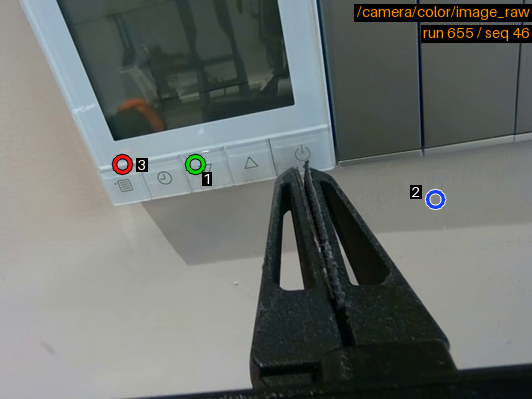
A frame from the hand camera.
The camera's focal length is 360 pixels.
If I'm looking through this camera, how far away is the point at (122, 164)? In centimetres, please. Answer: 12.4cm
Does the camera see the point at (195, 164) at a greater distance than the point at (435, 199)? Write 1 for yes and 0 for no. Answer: 0
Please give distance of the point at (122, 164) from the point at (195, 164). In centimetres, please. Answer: 2.6cm
